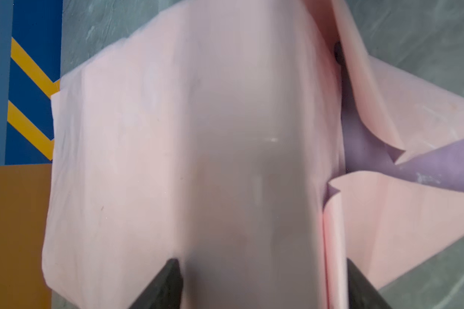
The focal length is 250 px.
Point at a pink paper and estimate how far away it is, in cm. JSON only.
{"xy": [203, 151], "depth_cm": 8.7}
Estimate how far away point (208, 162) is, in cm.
8.6
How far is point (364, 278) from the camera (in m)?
0.08
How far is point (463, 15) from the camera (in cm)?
11.3
